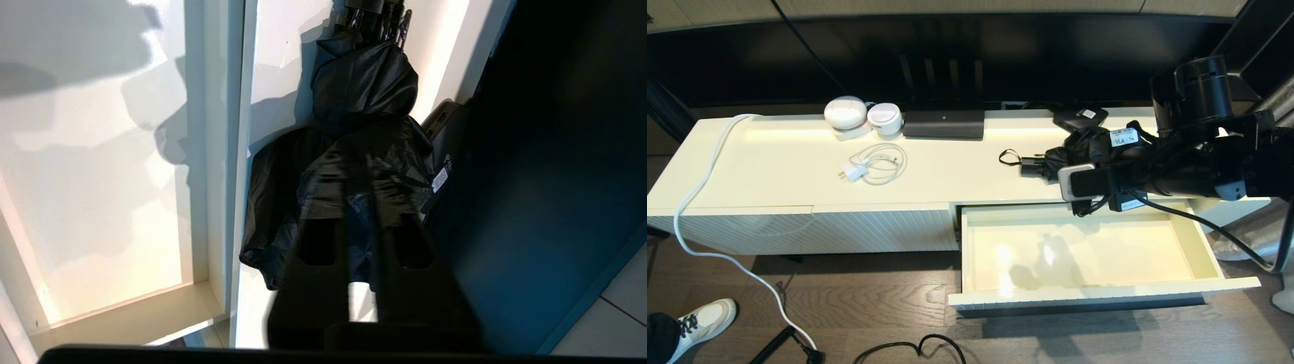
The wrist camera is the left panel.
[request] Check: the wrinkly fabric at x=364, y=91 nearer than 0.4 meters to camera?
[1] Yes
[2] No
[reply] [1] Yes
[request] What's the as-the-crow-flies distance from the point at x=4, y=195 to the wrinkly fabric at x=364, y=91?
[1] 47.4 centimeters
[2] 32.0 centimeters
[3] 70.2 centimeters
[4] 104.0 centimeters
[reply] [2] 32.0 centimeters
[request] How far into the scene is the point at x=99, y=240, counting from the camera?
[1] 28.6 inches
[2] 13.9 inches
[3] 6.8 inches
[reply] [2] 13.9 inches
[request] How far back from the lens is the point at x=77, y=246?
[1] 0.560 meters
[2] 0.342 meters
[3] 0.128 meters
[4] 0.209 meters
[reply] [2] 0.342 meters
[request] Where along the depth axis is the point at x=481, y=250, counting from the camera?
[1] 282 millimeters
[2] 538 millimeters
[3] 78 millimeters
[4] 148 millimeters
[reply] [2] 538 millimeters
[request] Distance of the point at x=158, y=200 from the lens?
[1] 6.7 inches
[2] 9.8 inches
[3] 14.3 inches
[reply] [3] 14.3 inches
